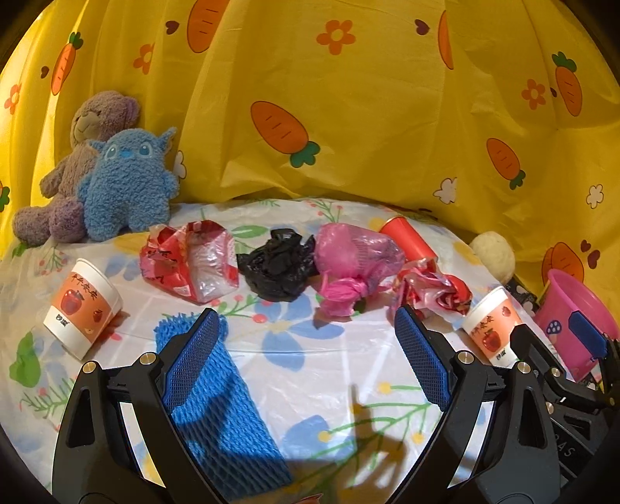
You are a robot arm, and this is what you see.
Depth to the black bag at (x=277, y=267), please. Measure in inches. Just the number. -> 9.1
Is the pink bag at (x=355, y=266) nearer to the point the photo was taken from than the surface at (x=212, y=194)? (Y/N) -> Y
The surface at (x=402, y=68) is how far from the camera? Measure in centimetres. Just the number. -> 28.8
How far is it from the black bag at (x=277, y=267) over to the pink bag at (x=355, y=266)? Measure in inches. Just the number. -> 3.0
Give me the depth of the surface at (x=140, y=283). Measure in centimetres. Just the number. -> 24.0
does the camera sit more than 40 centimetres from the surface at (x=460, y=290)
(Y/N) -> N
